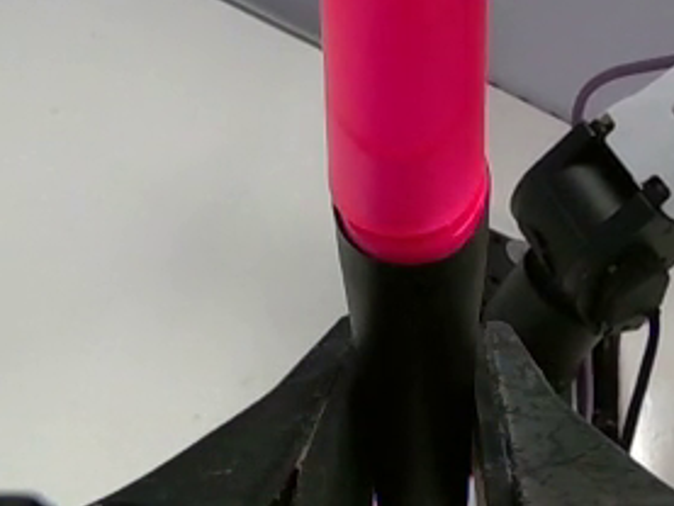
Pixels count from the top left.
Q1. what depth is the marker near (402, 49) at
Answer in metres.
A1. It's roughly 0.085 metres from the lens.

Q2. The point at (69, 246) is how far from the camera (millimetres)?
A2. Approximately 480 millimetres.

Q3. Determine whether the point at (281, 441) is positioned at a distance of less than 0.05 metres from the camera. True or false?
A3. False

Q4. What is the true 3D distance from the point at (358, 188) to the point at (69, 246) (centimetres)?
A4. ~40.5 centimetres

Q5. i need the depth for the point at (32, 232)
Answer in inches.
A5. The depth is 18.8 inches.

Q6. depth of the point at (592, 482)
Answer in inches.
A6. Depth: 3.2 inches.

